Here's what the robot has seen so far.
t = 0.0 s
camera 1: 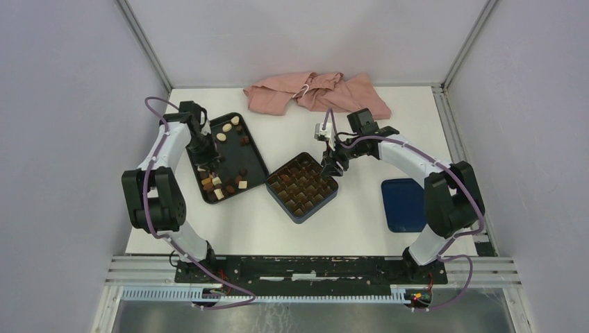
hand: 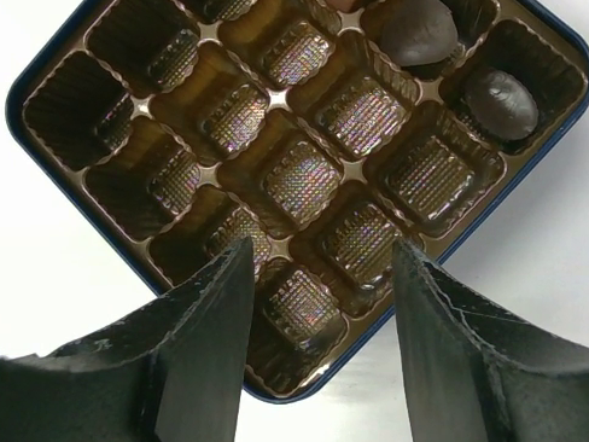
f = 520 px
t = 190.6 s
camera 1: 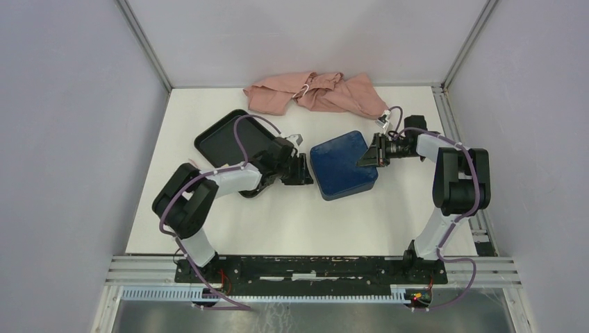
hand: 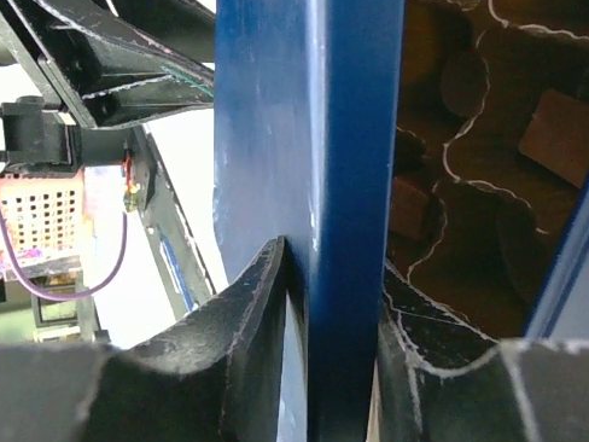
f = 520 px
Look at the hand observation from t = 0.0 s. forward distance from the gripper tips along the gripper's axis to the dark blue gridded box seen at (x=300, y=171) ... 0.08 m.
